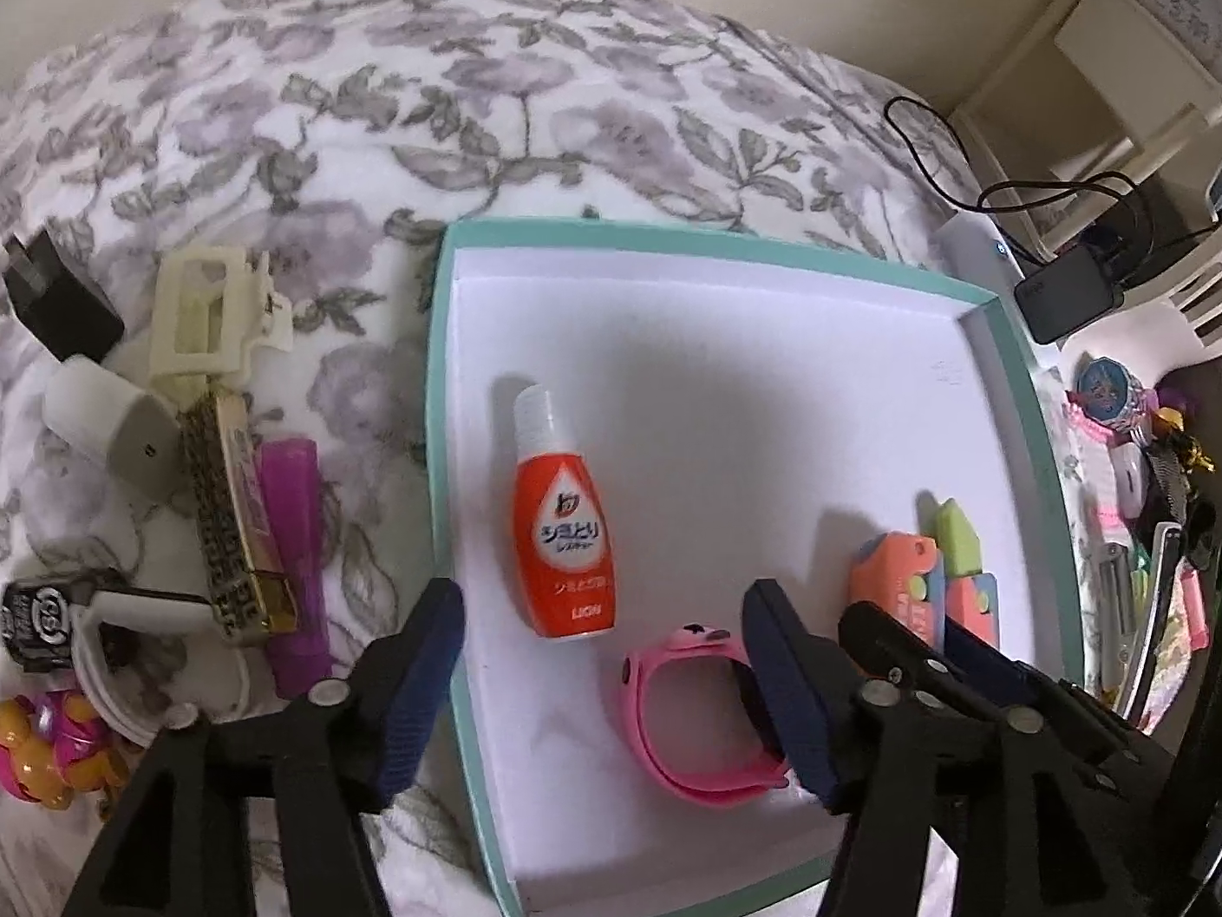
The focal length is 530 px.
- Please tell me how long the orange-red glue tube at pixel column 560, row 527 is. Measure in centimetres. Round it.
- 8 centimetres
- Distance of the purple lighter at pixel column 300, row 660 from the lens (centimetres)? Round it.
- 13 centimetres
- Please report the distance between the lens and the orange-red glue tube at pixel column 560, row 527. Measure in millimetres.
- 146 millimetres
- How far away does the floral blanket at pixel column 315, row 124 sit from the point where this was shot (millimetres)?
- 191 millimetres
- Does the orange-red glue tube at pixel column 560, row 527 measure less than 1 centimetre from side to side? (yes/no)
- No
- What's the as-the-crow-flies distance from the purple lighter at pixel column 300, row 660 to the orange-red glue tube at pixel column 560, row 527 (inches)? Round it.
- 3 inches
